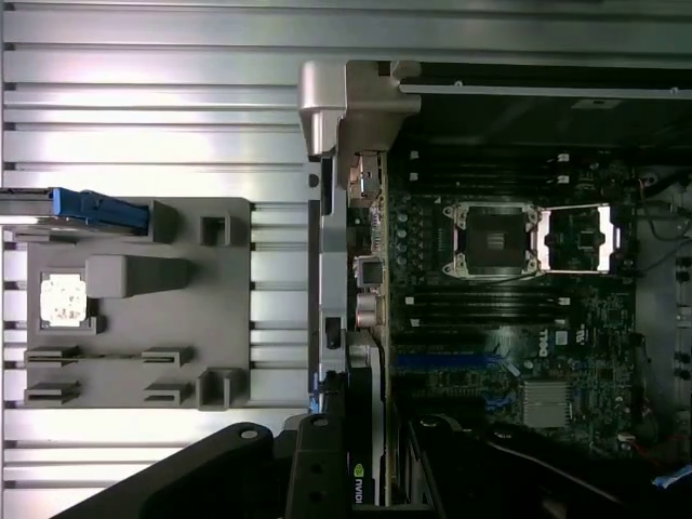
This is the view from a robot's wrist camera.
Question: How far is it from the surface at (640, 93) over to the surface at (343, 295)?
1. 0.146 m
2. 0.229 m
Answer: 2

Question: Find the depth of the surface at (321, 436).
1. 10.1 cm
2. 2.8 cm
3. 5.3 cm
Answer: 1

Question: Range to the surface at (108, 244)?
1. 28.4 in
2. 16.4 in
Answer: 2

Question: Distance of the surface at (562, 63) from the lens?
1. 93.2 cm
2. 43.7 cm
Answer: 2

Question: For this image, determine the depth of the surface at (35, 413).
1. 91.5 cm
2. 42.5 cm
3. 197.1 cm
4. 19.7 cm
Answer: 2

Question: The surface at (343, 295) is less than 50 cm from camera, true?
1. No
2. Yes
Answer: 2

